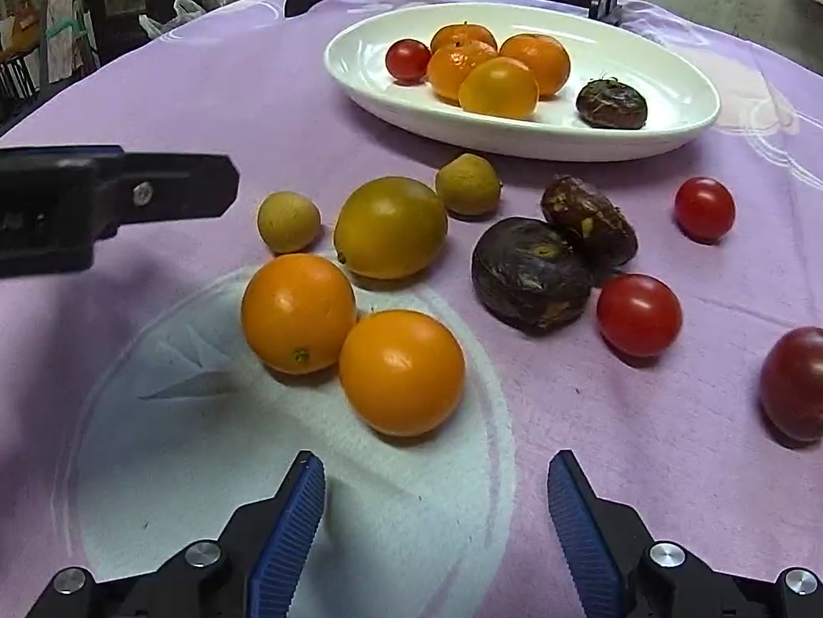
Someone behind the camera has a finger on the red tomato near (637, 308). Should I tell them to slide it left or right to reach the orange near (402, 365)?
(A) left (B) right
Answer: A
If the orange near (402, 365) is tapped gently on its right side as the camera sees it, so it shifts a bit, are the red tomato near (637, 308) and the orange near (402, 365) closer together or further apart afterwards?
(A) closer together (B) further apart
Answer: B
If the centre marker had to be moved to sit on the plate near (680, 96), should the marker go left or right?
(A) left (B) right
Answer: B
